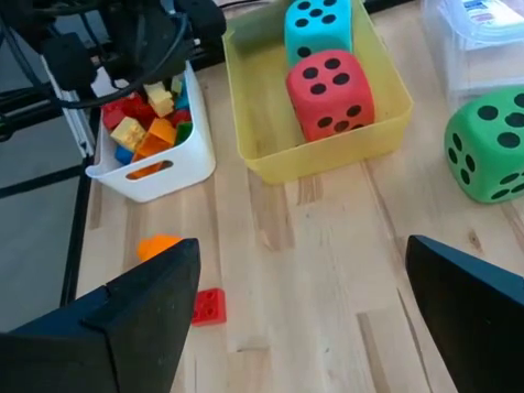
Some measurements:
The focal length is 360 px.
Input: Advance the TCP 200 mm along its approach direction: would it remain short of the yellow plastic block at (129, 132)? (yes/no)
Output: Yes
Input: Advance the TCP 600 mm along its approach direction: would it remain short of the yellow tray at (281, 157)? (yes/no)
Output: No
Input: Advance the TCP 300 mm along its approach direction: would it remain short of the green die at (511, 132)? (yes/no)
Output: No
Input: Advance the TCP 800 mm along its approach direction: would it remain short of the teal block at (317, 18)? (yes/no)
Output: No
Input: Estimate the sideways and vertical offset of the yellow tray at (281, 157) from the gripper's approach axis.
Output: Left 7 mm, down 39 mm
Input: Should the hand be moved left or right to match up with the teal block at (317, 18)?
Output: right
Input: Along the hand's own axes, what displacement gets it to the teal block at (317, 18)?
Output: Right 37 mm, up 105 mm, forward 382 mm
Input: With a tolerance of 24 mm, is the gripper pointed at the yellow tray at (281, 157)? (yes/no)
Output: No
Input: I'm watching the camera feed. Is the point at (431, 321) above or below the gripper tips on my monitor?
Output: Below
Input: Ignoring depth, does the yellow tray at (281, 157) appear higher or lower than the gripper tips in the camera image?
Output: Higher
